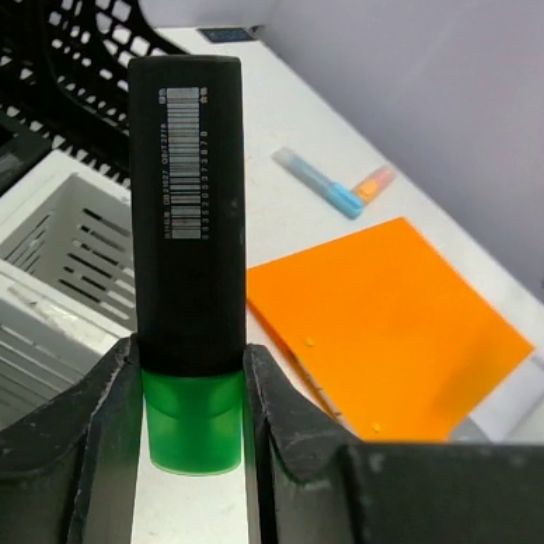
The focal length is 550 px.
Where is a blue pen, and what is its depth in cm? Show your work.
Location: (332, 191)
Endpoints: (276, 152), (360, 212)
Span in the image = √((360 - 276)² + (212 - 152)²) = 103 px
Actual span ≈ 12.0 cm
Depth = focal length · actual span / span in the image = 550 · 12.0 / 103 = 64.1 cm
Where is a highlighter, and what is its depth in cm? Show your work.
Location: (187, 138)
Endpoints: (134, 266), (244, 263)
Span in the image = √((244 - 134)² + (266 - 263)²) = 110 px
Actual span ≈ 2.6 cm
Depth = focal length · actual span / span in the image = 550 · 2.6 / 110 = 13.0 cm
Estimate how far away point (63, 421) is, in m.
0.09
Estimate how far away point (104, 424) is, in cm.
9.1
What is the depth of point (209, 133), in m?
0.12
